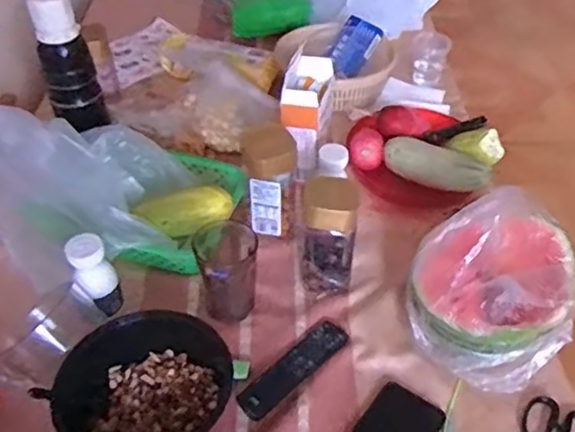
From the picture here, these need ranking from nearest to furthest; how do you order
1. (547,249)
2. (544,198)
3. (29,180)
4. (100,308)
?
(547,249) → (100,308) → (29,180) → (544,198)

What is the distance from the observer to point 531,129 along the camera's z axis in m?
1.739

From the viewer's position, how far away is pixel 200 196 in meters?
0.737

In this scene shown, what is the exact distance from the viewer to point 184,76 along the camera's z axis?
1098 millimetres

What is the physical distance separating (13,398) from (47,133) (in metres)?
0.320

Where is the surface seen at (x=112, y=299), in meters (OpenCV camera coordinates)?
(-0.199, 0.097, 0.720)

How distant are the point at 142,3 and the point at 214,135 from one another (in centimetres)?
54.5

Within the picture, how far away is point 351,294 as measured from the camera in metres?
0.771

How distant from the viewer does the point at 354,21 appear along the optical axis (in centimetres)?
108.2

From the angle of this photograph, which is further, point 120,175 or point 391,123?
point 391,123

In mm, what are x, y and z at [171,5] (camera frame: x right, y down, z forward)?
(-246, -456, 1354)

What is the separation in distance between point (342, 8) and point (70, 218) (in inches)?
26.71

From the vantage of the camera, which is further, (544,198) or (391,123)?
(544,198)

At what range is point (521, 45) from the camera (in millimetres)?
2196

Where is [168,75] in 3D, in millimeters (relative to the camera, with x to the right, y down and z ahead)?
(-209, -252, 1117)

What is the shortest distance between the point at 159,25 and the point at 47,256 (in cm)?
65.7

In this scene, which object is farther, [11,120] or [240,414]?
[11,120]

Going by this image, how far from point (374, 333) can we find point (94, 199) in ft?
1.309

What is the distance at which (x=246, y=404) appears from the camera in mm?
653

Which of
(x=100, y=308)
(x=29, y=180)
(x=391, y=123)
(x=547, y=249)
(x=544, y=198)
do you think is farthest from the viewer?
(x=544, y=198)

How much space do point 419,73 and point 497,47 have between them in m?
1.185

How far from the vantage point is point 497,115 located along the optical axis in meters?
1.757

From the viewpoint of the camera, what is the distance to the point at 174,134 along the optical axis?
3.031 ft
